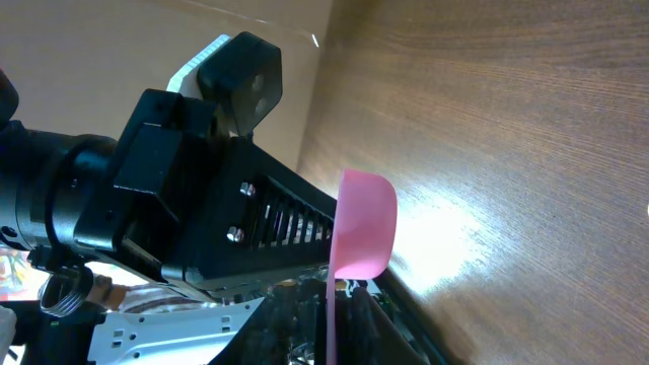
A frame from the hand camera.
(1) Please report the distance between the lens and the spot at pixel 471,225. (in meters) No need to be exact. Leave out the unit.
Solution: 0.36
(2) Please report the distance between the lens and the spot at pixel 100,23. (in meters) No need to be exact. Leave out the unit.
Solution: 0.67
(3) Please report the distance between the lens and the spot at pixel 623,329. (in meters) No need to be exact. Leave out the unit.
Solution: 0.23
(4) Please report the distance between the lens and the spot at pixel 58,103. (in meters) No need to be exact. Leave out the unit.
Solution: 0.69
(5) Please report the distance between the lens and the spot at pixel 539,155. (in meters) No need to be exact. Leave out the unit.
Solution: 0.30
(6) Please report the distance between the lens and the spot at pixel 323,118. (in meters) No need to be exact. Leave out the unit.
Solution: 0.77
